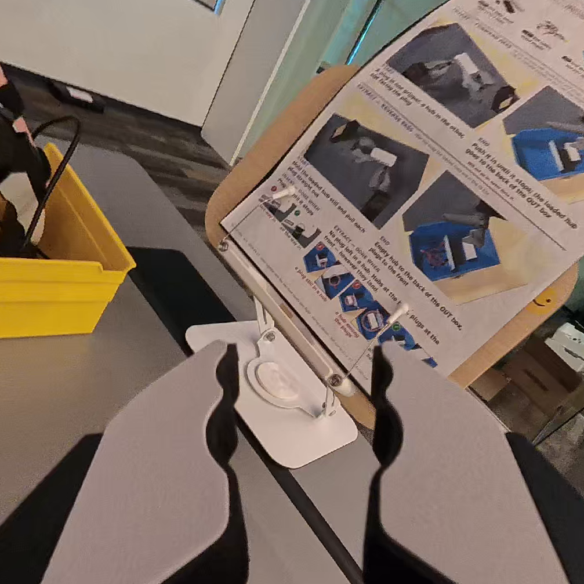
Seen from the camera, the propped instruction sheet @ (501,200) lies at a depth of 416 mm.
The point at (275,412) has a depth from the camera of 548 mm.
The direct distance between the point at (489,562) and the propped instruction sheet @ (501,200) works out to 402 mm.
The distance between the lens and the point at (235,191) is 541 mm.
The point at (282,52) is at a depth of 3322 mm.
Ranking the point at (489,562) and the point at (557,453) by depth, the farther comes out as the point at (557,453).
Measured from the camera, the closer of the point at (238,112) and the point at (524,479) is the point at (524,479).
